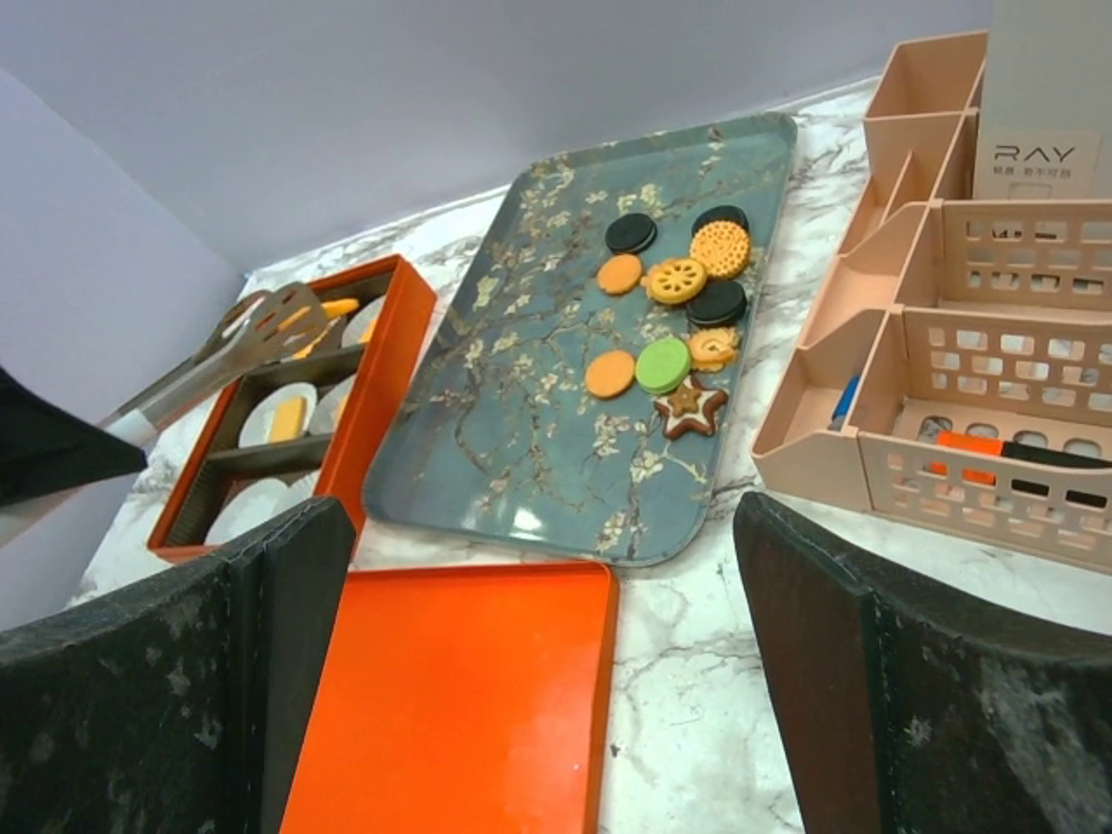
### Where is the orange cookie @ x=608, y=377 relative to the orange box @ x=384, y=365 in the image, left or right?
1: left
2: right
2

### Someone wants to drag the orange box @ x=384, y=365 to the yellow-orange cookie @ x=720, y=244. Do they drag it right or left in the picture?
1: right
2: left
1

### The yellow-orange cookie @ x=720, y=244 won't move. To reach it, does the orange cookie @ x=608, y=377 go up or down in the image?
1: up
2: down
1

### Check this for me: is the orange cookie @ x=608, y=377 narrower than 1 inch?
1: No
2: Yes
1

